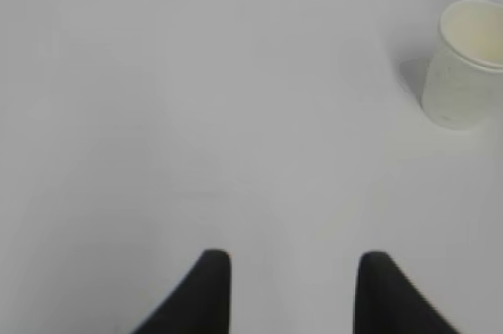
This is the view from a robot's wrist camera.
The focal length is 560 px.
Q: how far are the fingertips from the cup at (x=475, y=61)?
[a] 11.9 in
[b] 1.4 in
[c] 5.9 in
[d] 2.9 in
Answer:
[a]
